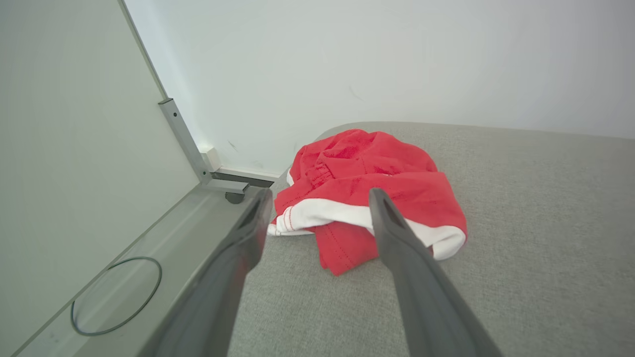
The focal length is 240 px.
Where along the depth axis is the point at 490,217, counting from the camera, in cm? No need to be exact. Its depth is about 22 centimeters.
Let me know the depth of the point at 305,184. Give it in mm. 245 millimeters, roughly.
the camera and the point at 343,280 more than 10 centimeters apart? Yes
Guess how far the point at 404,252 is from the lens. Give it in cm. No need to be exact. It's 7 centimeters away.
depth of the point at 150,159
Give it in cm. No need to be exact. Estimated at 67 centimeters.
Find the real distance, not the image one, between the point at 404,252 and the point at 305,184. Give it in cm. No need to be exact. It's about 18 centimeters.
